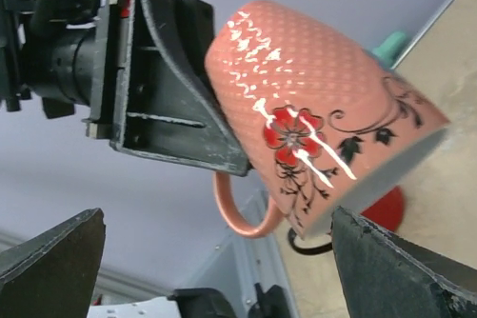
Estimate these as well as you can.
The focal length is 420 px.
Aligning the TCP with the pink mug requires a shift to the right.
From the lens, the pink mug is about 15.6 cm away.
